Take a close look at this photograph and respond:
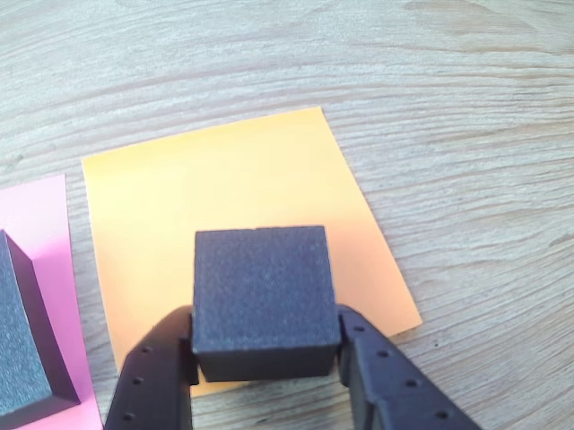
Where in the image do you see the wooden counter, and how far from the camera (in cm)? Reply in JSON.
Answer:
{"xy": [466, 134], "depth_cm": 18.6}

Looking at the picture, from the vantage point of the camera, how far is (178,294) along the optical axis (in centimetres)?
14.5

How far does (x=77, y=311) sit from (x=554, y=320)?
0.226 metres

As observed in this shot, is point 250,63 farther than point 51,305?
Yes

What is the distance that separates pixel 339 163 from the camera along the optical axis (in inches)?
6.87

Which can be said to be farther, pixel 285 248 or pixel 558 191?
pixel 558 191

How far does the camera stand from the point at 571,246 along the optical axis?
164mm

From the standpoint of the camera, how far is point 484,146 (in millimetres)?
184

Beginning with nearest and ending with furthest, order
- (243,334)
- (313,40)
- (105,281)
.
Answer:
(243,334), (105,281), (313,40)

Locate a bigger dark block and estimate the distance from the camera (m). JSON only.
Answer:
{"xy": [22, 359], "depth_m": 0.112}

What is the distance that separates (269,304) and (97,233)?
3.99 inches

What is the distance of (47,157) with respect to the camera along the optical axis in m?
0.166

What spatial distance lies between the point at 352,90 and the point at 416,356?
0.153m

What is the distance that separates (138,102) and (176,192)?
0.064 meters

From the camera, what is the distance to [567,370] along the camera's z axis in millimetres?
142

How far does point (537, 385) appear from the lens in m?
0.139

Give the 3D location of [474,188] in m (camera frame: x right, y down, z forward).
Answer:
(0.105, -0.017, 0.174)

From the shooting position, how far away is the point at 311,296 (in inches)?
4.33

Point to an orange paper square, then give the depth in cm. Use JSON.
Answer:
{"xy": [234, 188], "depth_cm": 16.5}

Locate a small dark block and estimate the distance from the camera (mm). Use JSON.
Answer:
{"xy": [262, 300], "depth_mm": 109}

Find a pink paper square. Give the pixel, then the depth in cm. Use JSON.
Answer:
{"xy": [36, 225], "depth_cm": 15.5}

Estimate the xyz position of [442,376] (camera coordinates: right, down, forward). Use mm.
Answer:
(70, 70, 139)
